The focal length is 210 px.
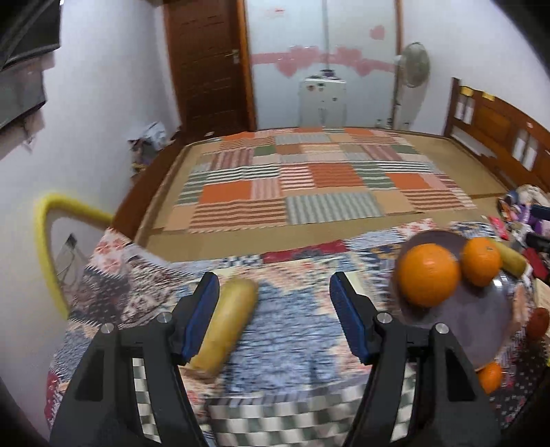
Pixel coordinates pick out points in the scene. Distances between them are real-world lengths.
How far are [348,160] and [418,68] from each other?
50.87 inches

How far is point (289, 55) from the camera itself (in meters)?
1.45

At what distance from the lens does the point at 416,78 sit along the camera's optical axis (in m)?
1.14

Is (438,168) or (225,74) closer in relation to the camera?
(438,168)

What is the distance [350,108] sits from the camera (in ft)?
5.88

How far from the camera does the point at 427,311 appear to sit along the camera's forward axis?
0.17 meters

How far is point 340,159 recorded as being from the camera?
840mm

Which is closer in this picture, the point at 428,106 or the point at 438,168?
the point at 438,168

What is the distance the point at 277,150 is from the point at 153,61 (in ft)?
6.74

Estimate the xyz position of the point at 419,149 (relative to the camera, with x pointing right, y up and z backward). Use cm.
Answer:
(81.8, 40.7, -94.4)

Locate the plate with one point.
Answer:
(481, 337)

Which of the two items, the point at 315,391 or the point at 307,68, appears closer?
the point at 315,391

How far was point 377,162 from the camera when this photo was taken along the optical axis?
31.92 inches

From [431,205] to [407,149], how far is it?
20.36 inches

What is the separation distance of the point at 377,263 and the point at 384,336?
197 millimetres

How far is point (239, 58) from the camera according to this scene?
1833mm

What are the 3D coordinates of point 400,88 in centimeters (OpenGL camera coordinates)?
(117.3, 124.5, -141.9)

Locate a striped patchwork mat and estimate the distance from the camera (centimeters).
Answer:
(309, 186), 69.5 centimeters

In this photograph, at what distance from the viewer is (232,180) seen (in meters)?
0.76
